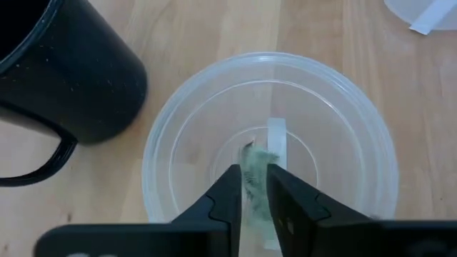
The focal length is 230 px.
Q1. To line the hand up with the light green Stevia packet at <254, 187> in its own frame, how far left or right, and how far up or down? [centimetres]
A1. To center the light green Stevia packet at <254, 187> on the tool axis, the gripper moves 0.4 centimetres right and 2.1 centimetres down.

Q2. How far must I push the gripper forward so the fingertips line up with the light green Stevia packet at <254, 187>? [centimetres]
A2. Counting only the direction the gripper points, the light green Stevia packet at <254, 187> is ahead of the jaw tips by 1.8 centimetres.

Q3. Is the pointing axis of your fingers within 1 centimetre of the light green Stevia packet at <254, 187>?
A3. no

